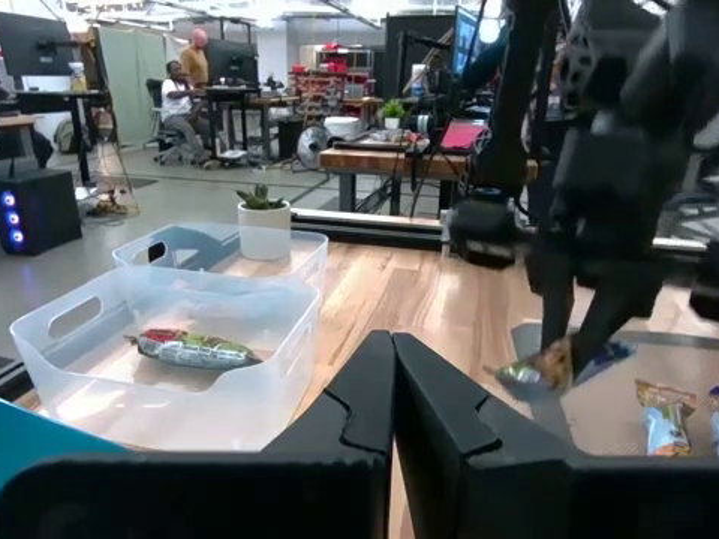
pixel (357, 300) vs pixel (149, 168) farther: Pixel (149, 168).
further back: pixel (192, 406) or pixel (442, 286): Pixel (442, 286).
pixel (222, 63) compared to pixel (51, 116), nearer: Pixel (51, 116).
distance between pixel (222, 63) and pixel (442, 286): 15.9 ft.
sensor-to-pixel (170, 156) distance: 16.6 ft.
